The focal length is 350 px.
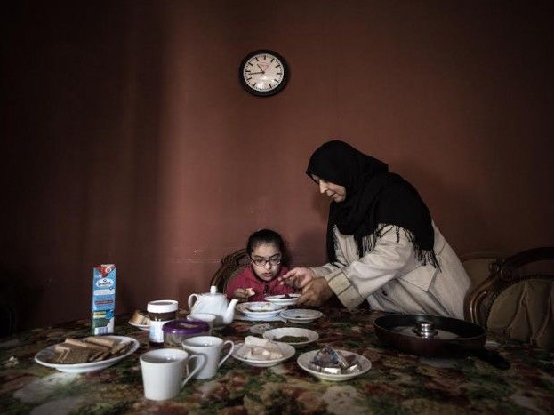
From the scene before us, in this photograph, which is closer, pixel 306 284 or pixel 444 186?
pixel 306 284

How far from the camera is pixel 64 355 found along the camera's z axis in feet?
2.94

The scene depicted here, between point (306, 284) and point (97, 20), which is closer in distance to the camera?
point (306, 284)

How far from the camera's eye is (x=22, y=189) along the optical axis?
106 inches

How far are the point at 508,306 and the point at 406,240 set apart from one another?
0.47 meters

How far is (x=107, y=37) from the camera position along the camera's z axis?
8.99ft

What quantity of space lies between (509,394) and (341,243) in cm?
141

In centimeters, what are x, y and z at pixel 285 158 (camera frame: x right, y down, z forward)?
(6, -37, 263)

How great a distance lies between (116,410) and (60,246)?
238cm

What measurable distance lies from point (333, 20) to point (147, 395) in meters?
2.75

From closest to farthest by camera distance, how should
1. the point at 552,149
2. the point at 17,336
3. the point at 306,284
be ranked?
the point at 17,336 → the point at 306,284 → the point at 552,149

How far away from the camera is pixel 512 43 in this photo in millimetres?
2539

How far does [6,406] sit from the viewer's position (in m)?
0.70

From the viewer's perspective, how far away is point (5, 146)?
2.71 meters

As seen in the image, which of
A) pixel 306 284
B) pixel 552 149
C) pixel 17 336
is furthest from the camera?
pixel 552 149

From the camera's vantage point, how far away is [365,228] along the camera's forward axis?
6.32 feet

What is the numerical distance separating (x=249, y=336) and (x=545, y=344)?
1247 millimetres

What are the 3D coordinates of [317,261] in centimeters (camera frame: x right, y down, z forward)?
(30, 39, 255)

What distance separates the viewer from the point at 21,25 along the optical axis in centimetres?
277

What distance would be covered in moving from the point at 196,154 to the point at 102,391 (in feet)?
6.87

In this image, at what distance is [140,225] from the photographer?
2649 millimetres

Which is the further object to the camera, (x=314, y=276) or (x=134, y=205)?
(x=134, y=205)

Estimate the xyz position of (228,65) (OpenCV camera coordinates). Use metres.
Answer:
(-0.38, -1.10, 2.71)
